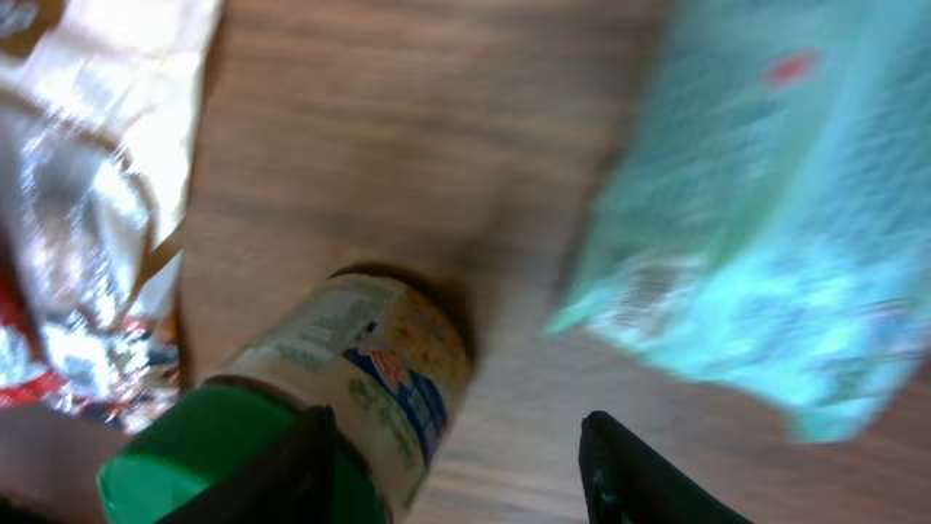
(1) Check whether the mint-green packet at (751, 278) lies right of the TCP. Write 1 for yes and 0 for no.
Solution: 1
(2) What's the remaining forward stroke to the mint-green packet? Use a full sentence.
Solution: The along-axis distance from the fingertips to the mint-green packet works out to 4 cm.
